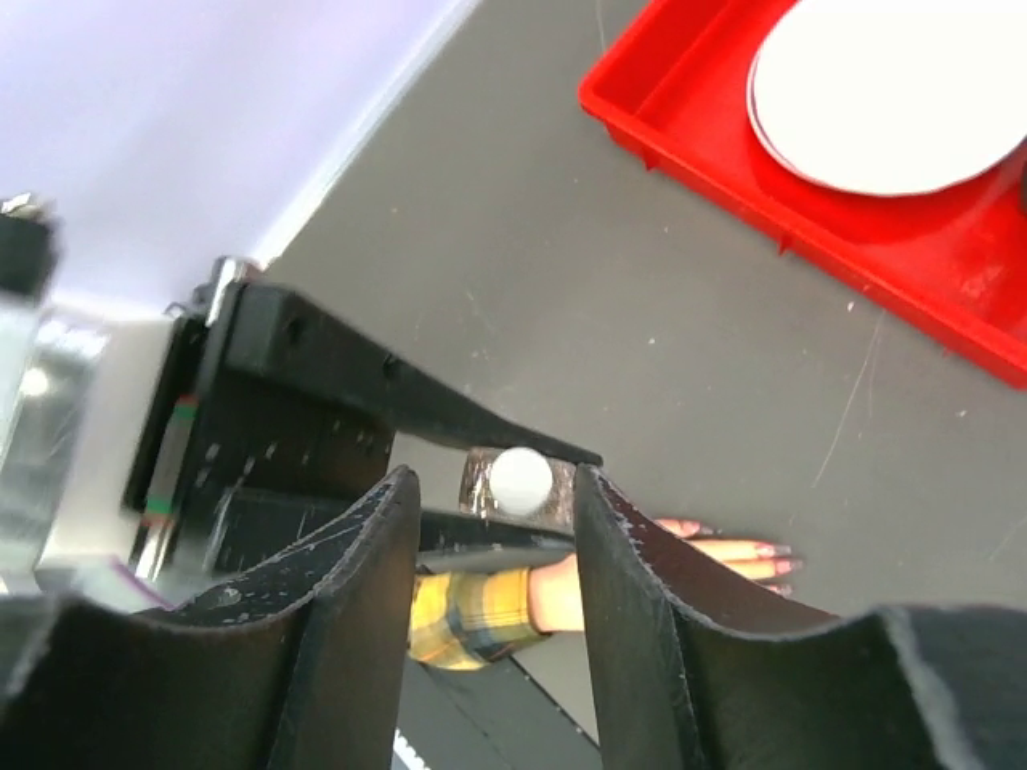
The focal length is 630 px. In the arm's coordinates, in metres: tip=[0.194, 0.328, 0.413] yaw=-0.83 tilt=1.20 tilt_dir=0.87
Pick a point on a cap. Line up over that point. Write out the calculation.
Cap: at (522, 478)
Going straight down, the gripper lands at: (533, 493)
Gap right in the image ≈ -0.002 m
Gap up in the image ≈ 0.005 m
Image right, in the arm's axes = (cos(yaw), sin(yaw)) = (cos(-0.83), sin(-0.83)) = (0.675, -0.738)
Image up, in the arm's axes = (-sin(yaw), cos(yaw)) = (0.738, 0.675)
Move = gap right × image right + gap up × image up = -0.002 × (0.675, -0.738) + 0.005 × (0.738, 0.675) = (0.002, 0.005) m
Goal = tip + move = (0.194, 0.328) + (0.002, 0.005) = (0.196, 0.333) m
Distance to move = √(0.002² + 0.005²) = 0.005 m
Already lined up (within 0.02 m)? 0.005 < 0.02, so yes
